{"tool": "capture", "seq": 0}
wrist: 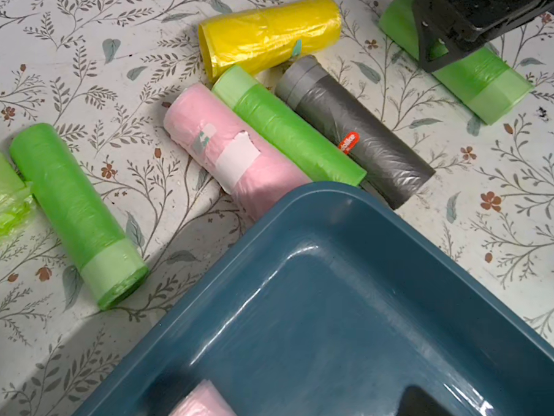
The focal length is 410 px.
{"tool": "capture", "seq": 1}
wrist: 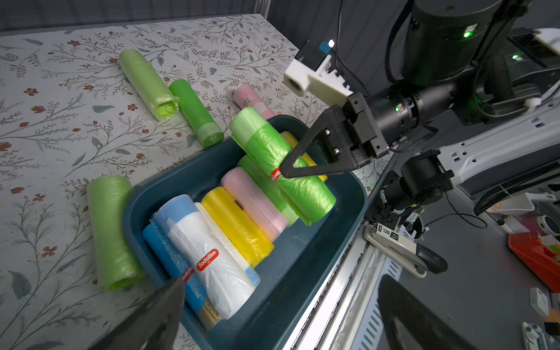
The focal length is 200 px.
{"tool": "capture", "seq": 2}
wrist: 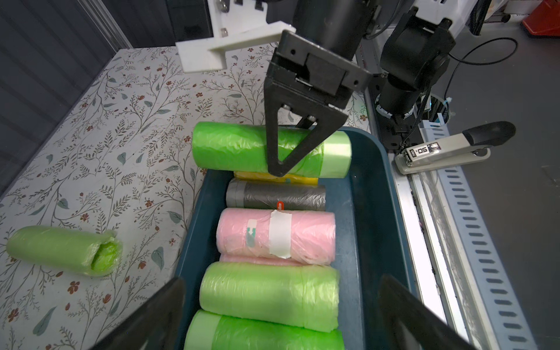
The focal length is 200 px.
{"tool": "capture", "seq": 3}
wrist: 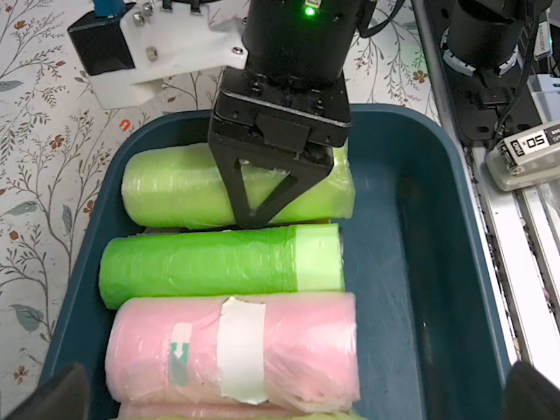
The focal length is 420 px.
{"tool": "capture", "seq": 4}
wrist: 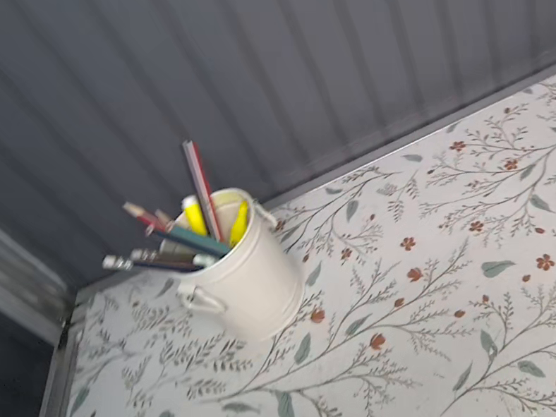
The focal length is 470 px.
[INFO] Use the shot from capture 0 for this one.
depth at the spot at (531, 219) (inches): 16.4
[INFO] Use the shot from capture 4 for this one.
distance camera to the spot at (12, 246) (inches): 26.4
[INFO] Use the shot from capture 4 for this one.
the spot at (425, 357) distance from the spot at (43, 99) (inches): 18.0
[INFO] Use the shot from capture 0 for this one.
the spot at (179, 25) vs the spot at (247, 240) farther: spot at (179, 25)
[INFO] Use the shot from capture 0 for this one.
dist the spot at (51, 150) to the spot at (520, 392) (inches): 14.5
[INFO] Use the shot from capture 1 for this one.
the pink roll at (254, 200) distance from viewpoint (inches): 12.4
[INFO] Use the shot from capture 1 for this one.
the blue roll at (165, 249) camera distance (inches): 9.6
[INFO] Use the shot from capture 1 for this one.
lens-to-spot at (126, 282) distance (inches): 9.7
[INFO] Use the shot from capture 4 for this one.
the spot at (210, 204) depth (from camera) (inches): 19.0
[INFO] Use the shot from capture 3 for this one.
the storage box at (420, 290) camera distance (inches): 12.2
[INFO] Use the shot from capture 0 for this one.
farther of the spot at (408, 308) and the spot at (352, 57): spot at (352, 57)
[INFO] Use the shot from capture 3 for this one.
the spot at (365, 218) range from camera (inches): 13.4
